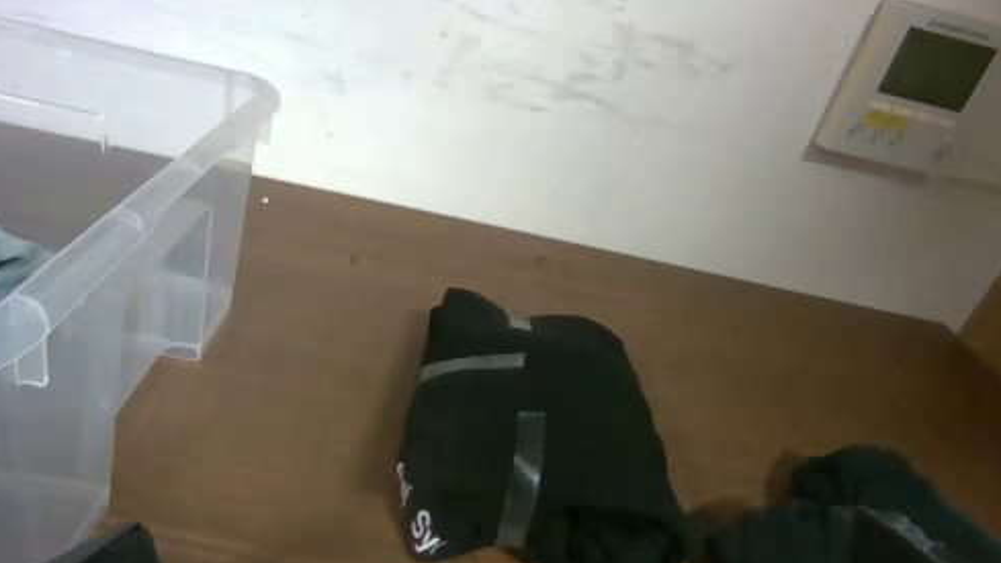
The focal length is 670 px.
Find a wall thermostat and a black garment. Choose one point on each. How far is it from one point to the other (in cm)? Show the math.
Wall thermostat: at (934, 109), depth ≈ 56.3 cm
Black garment: at (606, 533), depth ≈ 28.6 cm
Offset in the image plane ≈ 43.1 cm
Depth offset = 56.3 - 28.6 = 27.7 cm
Straight-line distance = √(offset in the image plane² + depth offset²) = √(43.1² + 27.7²) = 51.2 cm
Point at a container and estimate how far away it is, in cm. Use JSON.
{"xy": [78, 136], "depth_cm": 38.3}
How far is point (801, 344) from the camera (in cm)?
56.9
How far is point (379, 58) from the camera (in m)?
0.546
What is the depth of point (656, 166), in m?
0.597
